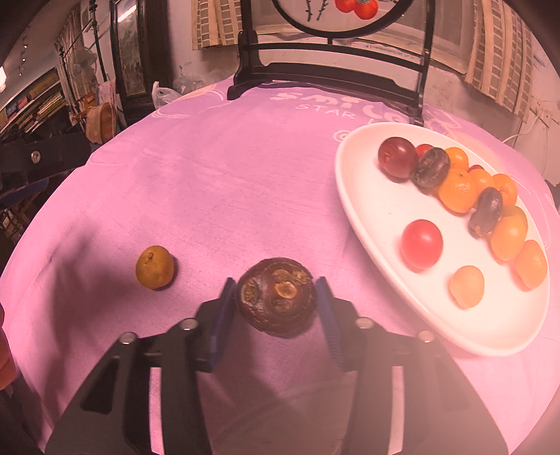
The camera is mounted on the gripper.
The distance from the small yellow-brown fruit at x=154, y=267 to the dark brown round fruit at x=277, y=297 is 7.6 cm.
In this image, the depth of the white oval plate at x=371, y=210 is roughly 14.9 cm.
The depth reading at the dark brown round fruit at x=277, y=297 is 10.0 cm.
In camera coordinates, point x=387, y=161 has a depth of 16.5 cm.
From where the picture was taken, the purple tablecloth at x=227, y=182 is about 18.5 cm away.
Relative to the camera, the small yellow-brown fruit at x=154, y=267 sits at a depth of 11.4 cm.
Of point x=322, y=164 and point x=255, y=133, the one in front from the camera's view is point x=322, y=164.
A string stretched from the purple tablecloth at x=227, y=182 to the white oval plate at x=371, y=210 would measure 12.2 cm.
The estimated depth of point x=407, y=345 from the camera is 6.5 cm.
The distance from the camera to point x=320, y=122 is 25.0 cm.
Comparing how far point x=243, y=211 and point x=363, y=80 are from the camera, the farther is point x=363, y=80.
